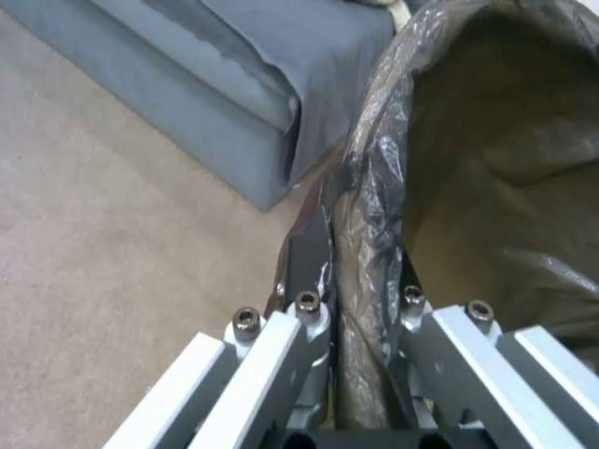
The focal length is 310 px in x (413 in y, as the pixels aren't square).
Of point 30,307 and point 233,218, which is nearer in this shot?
point 30,307

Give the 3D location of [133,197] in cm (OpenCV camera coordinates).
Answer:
(-34.4, -5.2, 63.4)

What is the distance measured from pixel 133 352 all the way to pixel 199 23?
0.430 metres

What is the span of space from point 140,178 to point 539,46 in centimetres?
69.8

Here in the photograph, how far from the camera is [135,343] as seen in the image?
0.467 meters

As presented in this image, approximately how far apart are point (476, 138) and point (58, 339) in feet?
1.803

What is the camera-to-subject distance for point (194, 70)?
59.3 centimetres

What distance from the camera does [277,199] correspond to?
0.685 m

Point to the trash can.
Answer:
[368, 206]

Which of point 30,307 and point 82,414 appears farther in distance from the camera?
point 30,307

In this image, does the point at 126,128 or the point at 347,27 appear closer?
the point at 347,27

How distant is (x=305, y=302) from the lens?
0.339ft

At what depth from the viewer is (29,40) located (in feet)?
2.867

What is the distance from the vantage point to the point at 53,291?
482 mm

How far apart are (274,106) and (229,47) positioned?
0.115 m

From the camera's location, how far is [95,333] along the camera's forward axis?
46.1cm

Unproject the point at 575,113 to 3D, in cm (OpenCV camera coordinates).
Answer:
(14.2, -4.6, 15.8)

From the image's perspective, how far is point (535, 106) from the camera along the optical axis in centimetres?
16.0
